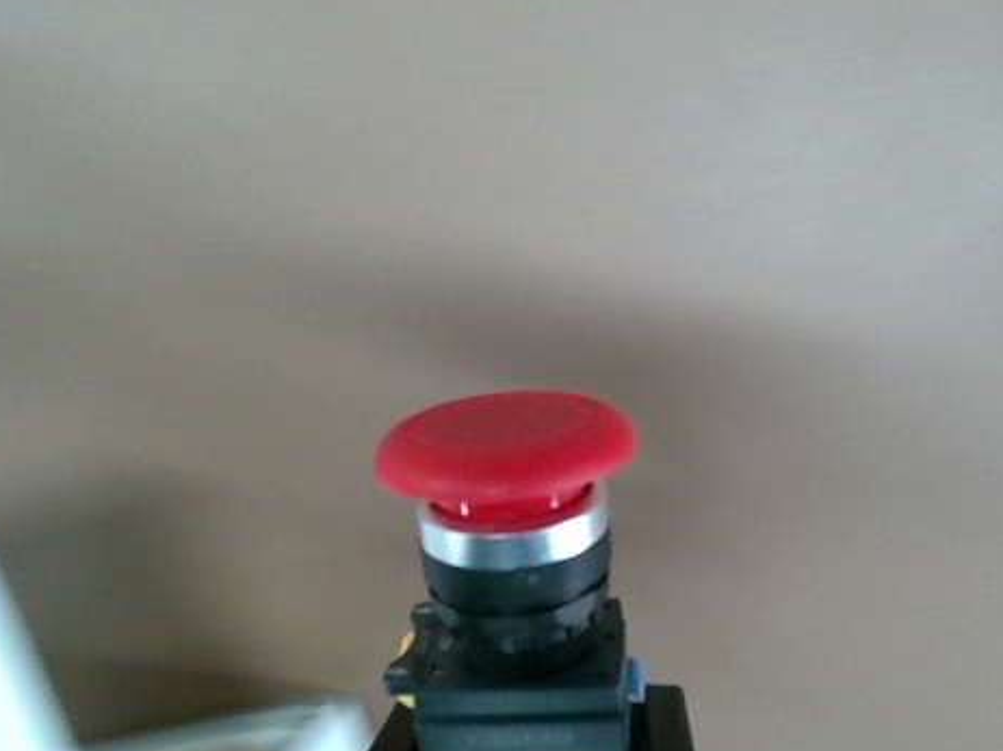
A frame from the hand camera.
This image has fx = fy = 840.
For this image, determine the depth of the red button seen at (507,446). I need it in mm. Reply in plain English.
The red button seen at (507,446) lies at roughly 129 millimetres from the camera.

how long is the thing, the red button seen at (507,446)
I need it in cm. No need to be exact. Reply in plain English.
The estimated length of the red button seen at (507,446) is 4 centimetres.

